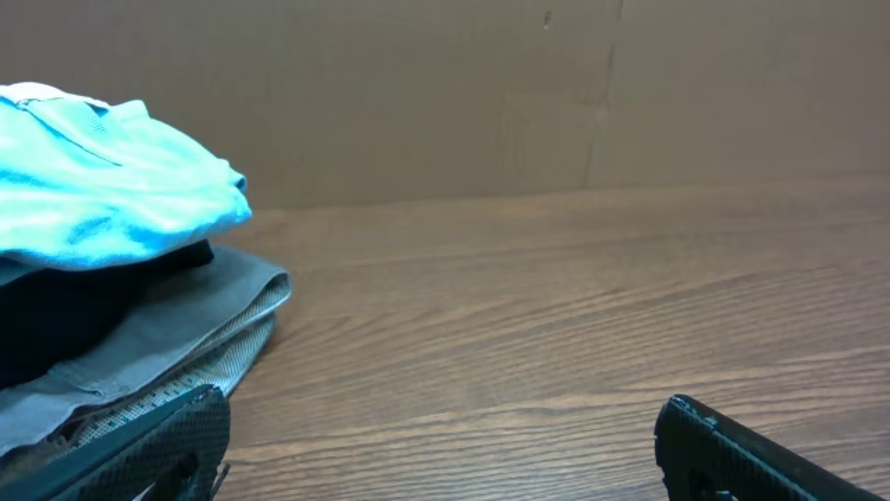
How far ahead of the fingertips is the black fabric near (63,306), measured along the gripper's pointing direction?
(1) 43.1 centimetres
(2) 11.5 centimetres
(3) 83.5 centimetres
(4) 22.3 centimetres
(2)
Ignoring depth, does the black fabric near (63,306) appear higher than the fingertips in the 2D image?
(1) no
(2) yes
(2)
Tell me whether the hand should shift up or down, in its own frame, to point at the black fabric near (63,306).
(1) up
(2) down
(2)
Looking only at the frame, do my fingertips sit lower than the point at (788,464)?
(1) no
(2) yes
(1)
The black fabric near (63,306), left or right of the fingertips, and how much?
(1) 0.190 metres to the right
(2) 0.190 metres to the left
(2)
